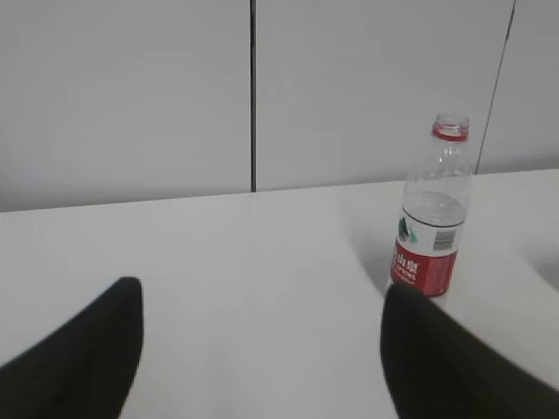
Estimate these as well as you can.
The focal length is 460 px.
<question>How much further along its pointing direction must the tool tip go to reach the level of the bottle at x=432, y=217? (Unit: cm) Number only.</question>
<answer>27.5</answer>
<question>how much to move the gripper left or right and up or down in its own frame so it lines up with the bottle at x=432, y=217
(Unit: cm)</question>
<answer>right 14.9, then down 10.3</answer>
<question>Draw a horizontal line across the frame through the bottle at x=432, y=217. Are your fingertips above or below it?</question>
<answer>below</answer>
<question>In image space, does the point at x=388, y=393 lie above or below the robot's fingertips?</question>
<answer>below</answer>
